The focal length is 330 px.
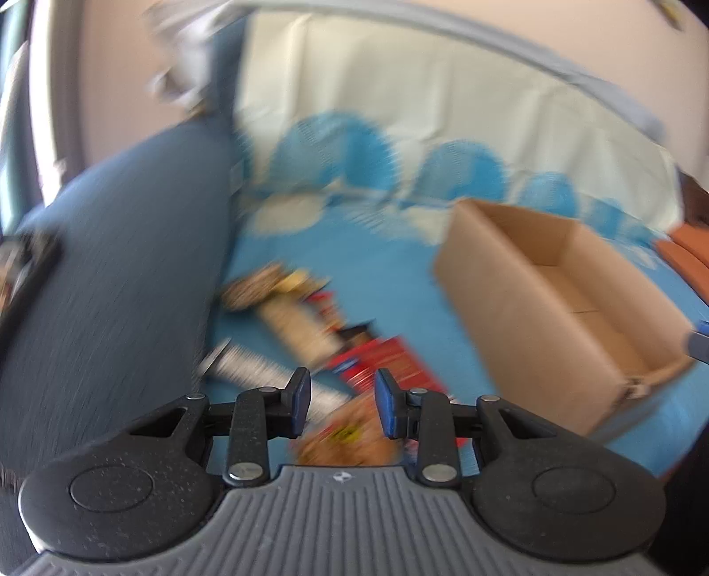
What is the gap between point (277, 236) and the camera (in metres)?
0.461

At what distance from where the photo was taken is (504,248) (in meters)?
0.306

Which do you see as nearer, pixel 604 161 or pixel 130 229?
pixel 130 229

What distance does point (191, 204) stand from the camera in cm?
25.2

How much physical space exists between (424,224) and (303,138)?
0.269 meters

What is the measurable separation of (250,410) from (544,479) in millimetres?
76

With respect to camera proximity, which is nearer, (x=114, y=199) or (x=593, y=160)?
(x=114, y=199)

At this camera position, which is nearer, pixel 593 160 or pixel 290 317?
pixel 290 317

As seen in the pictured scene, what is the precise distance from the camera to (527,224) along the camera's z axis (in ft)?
1.489

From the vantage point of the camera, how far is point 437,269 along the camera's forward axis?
415 mm

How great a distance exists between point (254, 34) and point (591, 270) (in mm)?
729

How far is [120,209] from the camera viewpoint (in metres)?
0.175

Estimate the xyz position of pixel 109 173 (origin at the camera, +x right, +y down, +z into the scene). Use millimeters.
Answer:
(-189, -99, 201)

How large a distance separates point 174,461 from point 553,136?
932mm

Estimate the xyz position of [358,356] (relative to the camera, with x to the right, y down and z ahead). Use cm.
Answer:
(1.2, 5.2, 28.4)

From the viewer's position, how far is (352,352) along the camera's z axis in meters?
0.288

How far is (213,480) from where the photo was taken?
56 mm

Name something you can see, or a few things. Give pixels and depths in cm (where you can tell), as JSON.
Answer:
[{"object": "pale long bar", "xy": [297, 328], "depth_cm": 29.7}, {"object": "silver bar", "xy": [253, 368], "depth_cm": 27.5}, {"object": "red packet", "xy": [390, 363]}, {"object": "orange bag", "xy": [350, 439]}]
